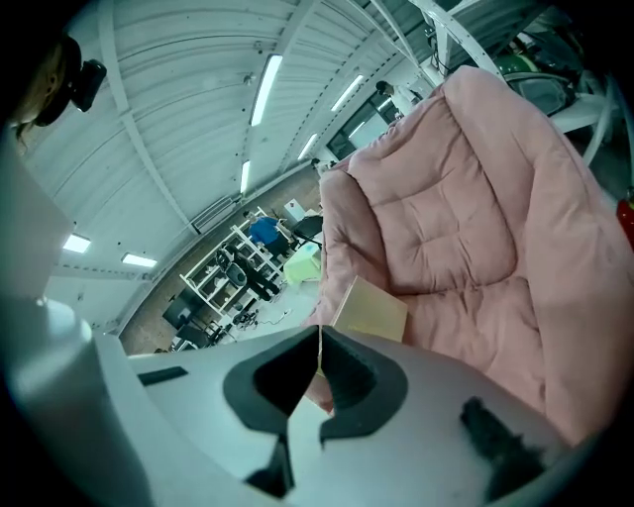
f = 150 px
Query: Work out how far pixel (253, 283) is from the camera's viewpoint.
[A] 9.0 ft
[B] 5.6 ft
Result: A
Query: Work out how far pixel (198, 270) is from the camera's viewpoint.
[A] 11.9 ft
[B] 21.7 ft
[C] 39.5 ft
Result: A
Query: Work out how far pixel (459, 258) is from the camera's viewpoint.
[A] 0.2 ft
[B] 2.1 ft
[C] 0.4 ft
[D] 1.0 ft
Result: D
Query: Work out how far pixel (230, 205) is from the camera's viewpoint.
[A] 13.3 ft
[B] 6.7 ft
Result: A
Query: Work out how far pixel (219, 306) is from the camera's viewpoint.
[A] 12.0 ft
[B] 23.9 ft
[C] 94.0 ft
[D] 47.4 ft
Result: A
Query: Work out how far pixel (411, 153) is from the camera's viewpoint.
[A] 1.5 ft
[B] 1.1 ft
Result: B
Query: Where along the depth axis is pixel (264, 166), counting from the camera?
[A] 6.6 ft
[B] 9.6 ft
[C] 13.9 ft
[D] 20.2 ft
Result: C
